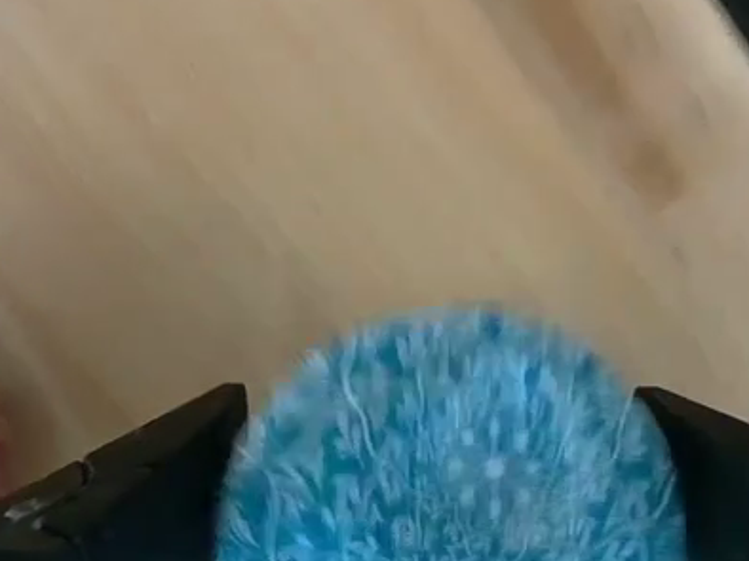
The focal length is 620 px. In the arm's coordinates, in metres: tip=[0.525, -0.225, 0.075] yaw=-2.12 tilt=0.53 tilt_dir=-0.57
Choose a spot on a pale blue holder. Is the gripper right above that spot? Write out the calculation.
Pale blue holder: at (449, 485)
Where the gripper would land: (443, 427)
Error right in the picture ≈ -0.002 m
Error up in the picture ≈ -0.008 m
Picture right, in the arm's axes = (cos(yaw), sin(yaw)) = (cos(-2.12), sin(-2.12)) = (-0.522, -0.853)
Picture up, in the arm's axes = (-sin(yaw), cos(yaw)) = (0.853, -0.522)
Move = error right * picture right + error up * picture up = -0.002 * (-0.522, -0.853) + (-0.008) * (0.853, -0.522) = (-0.006, 0.006) m
Goal = tip + move = (0.525, -0.225) + (-0.006, 0.006) = (0.519, -0.219) m
Distance to move = sqrt((-0.006)^2 + 0.006^2) = 0.008 m
Lined up (within 0.02 m)? 0.008 < 0.02, so yes
